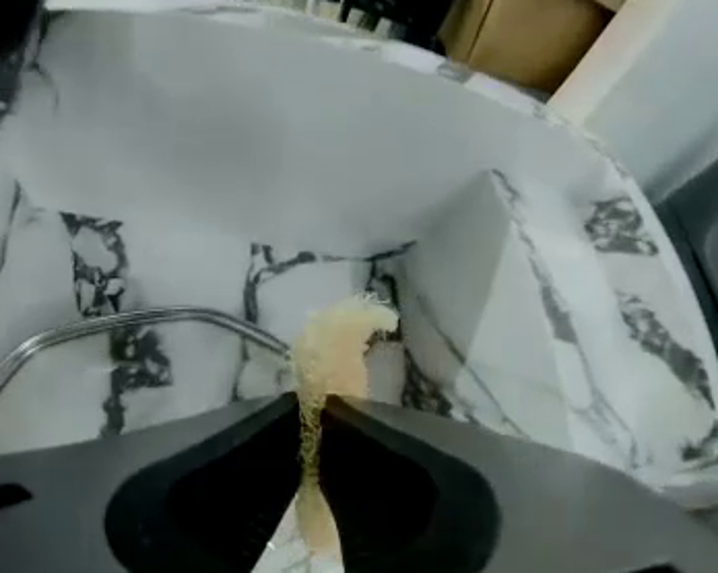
- viewer distance to the thin yellow scrub sponge at 335,339: 124 millimeters.
- camera range to the point at 448,149: 166 millimeters.
- sensor-to-point at 260,409 distance: 97 millimeters.
- depth at the point at 531,277: 150 millimeters.
